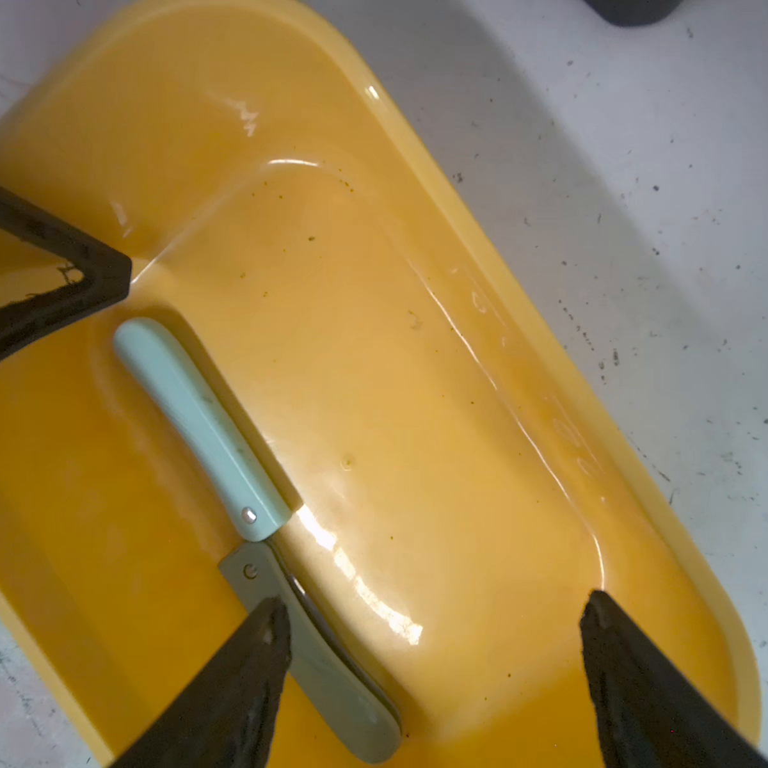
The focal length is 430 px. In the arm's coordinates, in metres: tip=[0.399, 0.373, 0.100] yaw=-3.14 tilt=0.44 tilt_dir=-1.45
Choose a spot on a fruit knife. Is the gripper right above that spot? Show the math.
Fruit knife: pixel (226, 452)
Going straight down, the gripper lands at: (441, 508)
Offset right in the picture ≈ -0.084 m
Offset up in the picture ≈ 0.021 m
Picture right, in the arm's axes = (cos(yaw), sin(yaw)) = (cos(-3.14), sin(-3.14)) = (-1.000, -0.002)
Picture up, in the arm's axes = (-sin(yaw), cos(yaw)) = (0.002, -1.000)
Move = offset right * picture right + offset up * picture up = -0.084 * (-1.000, -0.002) + 0.021 * (0.002, -1.000) = (0.084, -0.021) m
Goal = tip + move = (0.399, 0.373) + (0.084, -0.021) = (0.483, 0.352) m
Length of the move = sqrt(0.084^2 + (-0.021)^2) = 0.087 m
Lined up (within 0.02 m)? 0.087 >= 0.02, so no
